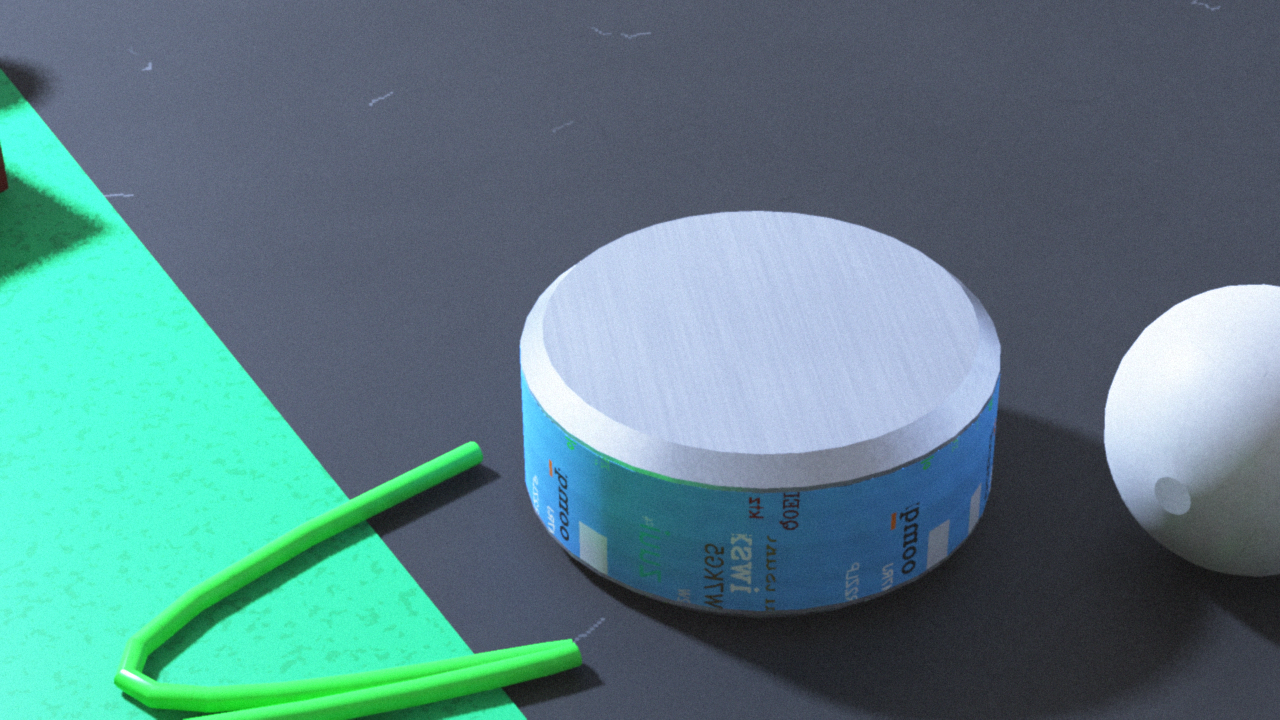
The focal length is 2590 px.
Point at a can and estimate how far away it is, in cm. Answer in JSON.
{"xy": [759, 413], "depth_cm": 43.6}
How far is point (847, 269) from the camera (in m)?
0.472
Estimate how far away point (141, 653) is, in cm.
43.3
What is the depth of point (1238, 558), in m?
0.435
